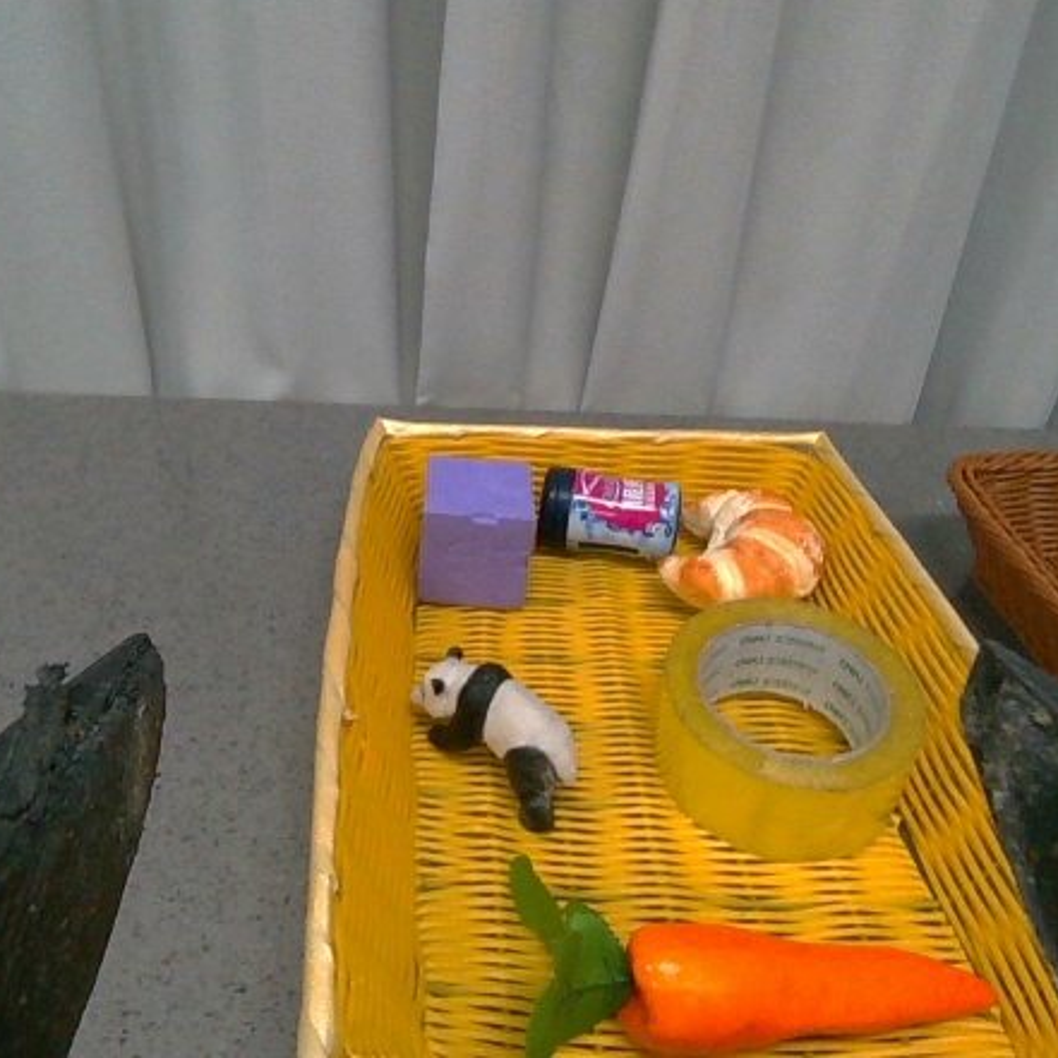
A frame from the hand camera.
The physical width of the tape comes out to 103 mm.
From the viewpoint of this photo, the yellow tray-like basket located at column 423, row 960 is 347 mm away.
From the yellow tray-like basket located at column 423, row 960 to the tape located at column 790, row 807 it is 155 mm.
